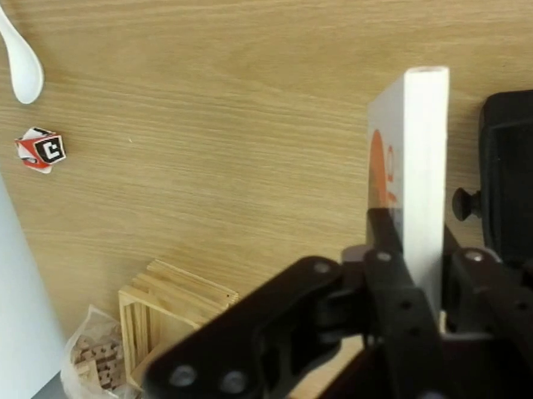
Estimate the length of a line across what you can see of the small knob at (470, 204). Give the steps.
Physical size ~ 2.3 cm
Opposite edges: (451, 204), (481, 204)
Size in the image = 481 - 451 = 30 px
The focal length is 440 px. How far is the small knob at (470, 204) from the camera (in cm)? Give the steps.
Distance = focal length * physical size / size in the image = 440 * 2.3 / 30 = 33.7 cm
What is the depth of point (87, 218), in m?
0.52
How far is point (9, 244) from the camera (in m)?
0.66
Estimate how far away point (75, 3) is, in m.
0.39
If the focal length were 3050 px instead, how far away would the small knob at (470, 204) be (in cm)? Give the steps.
Distance = focal length * physical size / size in the image = 3050 * 2.3 / 30 = 233.8 cm
